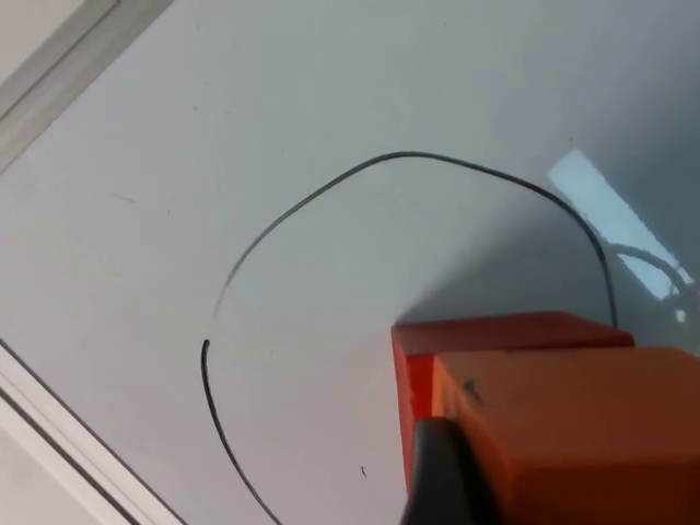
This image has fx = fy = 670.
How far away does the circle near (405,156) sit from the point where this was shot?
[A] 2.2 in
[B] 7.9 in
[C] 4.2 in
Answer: [B]
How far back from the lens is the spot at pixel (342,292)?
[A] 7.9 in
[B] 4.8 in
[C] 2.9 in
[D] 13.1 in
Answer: [A]
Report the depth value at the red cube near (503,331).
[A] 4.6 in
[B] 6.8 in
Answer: [B]
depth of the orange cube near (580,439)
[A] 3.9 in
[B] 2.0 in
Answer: [A]
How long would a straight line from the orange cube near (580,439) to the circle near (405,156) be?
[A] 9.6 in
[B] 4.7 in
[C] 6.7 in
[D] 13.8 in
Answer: [B]
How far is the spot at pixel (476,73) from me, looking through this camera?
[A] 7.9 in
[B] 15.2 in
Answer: [A]
